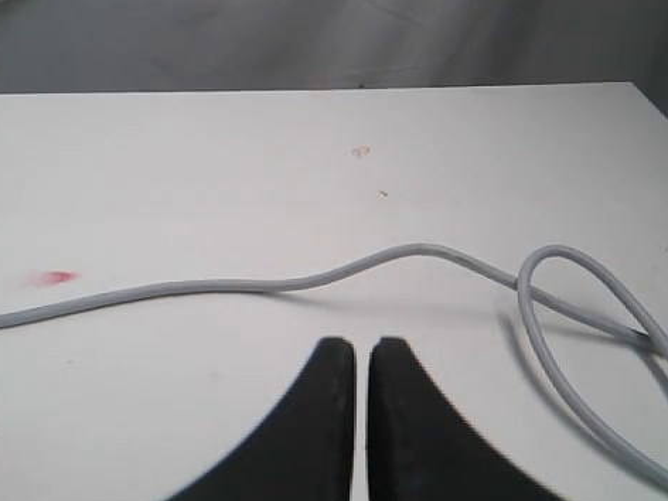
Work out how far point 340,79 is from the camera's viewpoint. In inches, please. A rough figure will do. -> 38
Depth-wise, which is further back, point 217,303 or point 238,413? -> point 217,303
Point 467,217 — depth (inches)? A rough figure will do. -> 19
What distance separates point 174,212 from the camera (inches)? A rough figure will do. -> 19
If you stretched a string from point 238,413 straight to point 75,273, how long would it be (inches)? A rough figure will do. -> 6
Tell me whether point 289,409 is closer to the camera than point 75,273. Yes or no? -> Yes.
